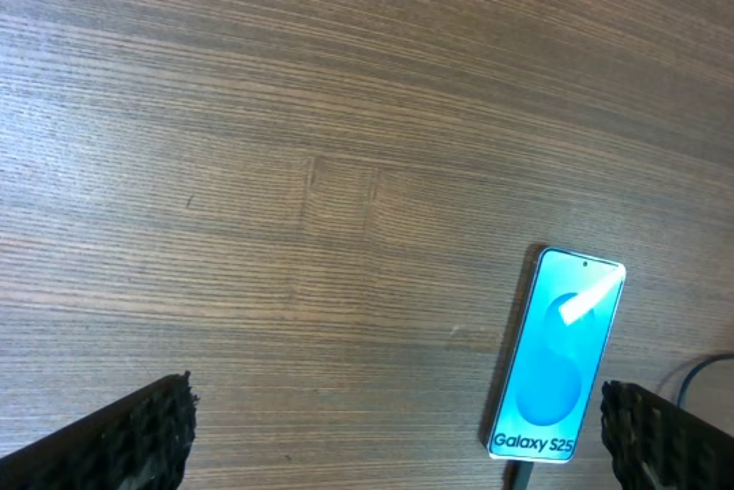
Which direction and how far sideways to align the fingertips with the phone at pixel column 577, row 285?

Approximately 11.4 cm to the right.

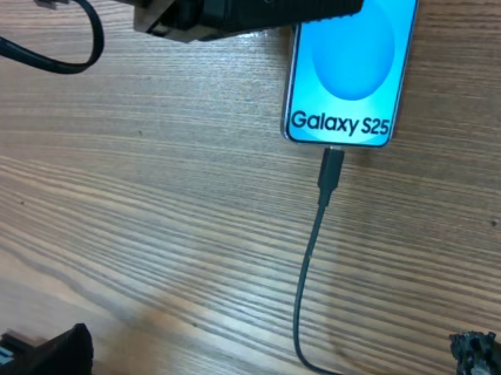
Which direction and how far sideways to align the fingertips with the phone?

Approximately 3.6 cm to the right.

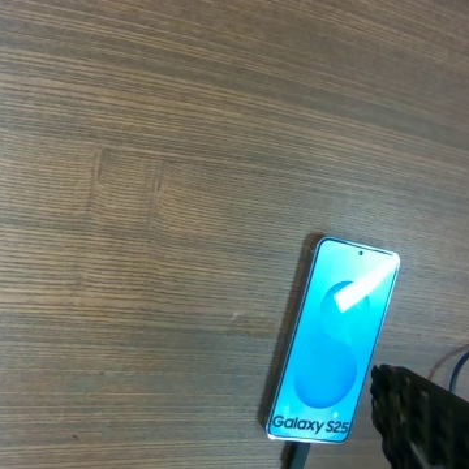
Which direction and how far sideways to align the fingertips with the phone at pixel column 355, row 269?

Approximately 11.8 cm to the right.

